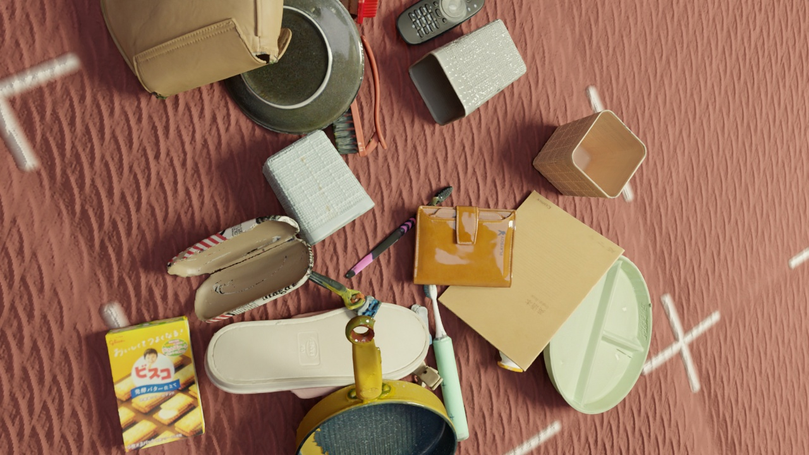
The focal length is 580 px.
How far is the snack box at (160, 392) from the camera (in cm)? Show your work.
Edge pixels: (145, 322), (165, 443)
Physical span parallel to the image plane ≈ 14.2 cm
Span in pixels = sqrt((165 - 145)^2 + (443 - 322)^2) = 123 px
Distance = focal length * physical span / span in pixels = 580 * 14.2 / 123 = 67.0 cm
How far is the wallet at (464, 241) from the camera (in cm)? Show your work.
Edge pixels: (415, 246), (513, 246)
Physical span parallel to the image plane ≈ 12.9 cm
Span in pixels = 513 - 415 = 98 px
Distance = focal length * physical span / span in pixels = 580 * 12.9 / 98 = 76.3 cm
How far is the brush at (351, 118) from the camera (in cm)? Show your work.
Edge pixels: (361, 36), (373, 150)
Physical span parallel to the image plane ≈ 14.3 cm
Span in pixels = sqrt((373 - 361)^2 + (150 - 36)^2) = 115 px
Distance = focal length * physical span / span in pixels = 580 * 14.3 / 115 = 72.1 cm
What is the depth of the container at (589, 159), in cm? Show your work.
Edge pixels: (625, 124), (559, 192)
Physical span parallel to the image plane ≈ 13.0 cm
Span in pixels = sqrt((625 - 559)^2 + (192 - 124)^2) = 95 px
Distance = focal length * physical span / span in pixels = 580 * 13.0 / 95 = 79.4 cm
